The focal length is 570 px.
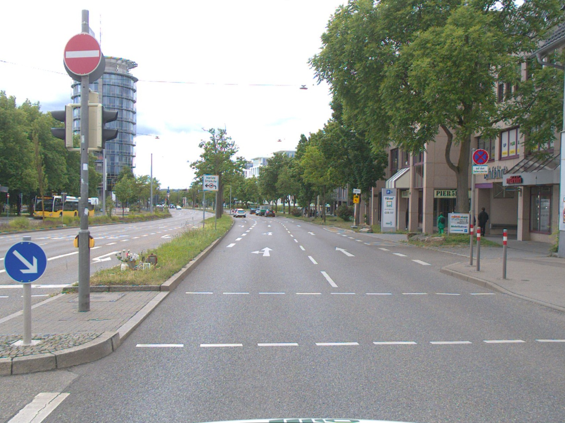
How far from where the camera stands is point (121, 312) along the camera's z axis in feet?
26.9

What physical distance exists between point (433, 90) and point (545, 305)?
1342 cm

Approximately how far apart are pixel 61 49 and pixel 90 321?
3829 millimetres

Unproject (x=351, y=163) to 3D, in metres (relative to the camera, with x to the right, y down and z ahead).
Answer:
(6.06, -4.04, 50.03)

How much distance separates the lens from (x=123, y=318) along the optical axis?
778 cm

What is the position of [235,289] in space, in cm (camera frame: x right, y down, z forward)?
(-93, 146, 1121)

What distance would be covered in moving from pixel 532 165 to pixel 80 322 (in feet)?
85.8

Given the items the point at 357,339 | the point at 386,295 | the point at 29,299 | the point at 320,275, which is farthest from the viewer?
the point at 320,275

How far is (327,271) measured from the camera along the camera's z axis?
14.9 metres

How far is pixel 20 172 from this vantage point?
2847 inches

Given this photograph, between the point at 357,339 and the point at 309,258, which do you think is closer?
the point at 357,339

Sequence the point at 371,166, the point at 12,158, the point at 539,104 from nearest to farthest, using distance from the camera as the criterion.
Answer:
the point at 539,104, the point at 371,166, the point at 12,158

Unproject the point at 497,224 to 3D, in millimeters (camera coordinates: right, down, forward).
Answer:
(14180, 812, 37560)

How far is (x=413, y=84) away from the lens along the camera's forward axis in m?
22.8

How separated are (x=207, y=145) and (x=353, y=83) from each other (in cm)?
5405

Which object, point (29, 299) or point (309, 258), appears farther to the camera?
point (309, 258)

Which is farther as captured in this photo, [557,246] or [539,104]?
[539,104]

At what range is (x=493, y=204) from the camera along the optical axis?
37.7m

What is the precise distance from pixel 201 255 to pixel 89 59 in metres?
10.6

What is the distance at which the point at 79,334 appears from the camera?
240 inches

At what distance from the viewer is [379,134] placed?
2762cm

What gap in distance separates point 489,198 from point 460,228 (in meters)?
12.5

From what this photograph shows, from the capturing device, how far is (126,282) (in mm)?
10771
